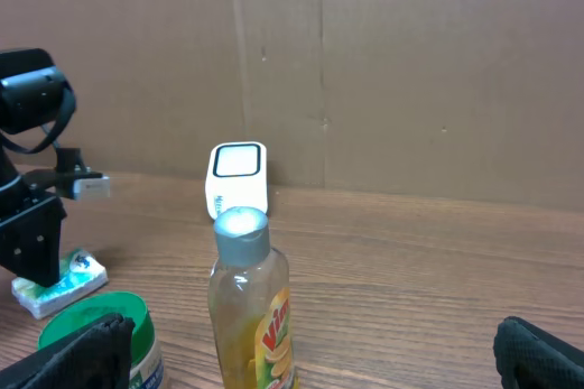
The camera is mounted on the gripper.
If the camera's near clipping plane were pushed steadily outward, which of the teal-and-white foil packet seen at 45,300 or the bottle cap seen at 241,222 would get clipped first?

The bottle cap.

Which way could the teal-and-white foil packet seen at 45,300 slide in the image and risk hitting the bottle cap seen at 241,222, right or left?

Right.

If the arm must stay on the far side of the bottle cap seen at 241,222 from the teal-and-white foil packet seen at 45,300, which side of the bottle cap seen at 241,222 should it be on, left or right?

Right.

